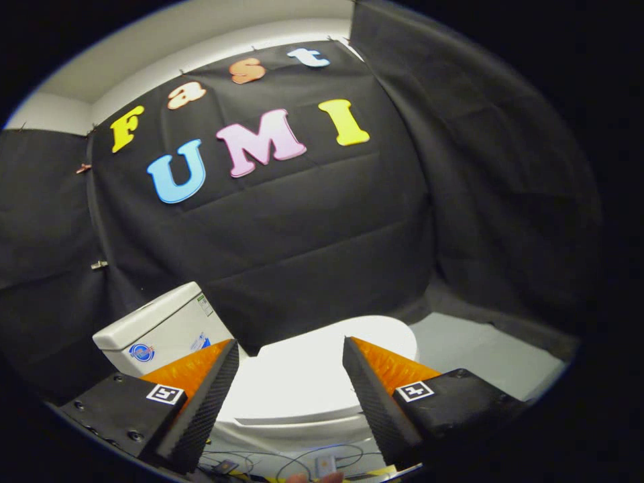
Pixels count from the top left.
### In this picture, how far from the camera is pixel (208, 264)? Reply in plain English.
About 0.865 m from the camera.

### Range to pixel (421, 189)? Reply in plain English.
Somewhere near 0.952 m.

### Tell me the distance from the camera to pixel (349, 181). Reply in plain English.
The camera is 0.900 m from pixel (349, 181).

### Please compute the straight-line distance between pixel (349, 181) and pixel (421, 189). Reply in plain English.
Roughly 0.366 m in a straight line.

### From pixel (302, 92), how far is pixel (177, 143)? Reply in plain English.
The distance is about 0.677 m.

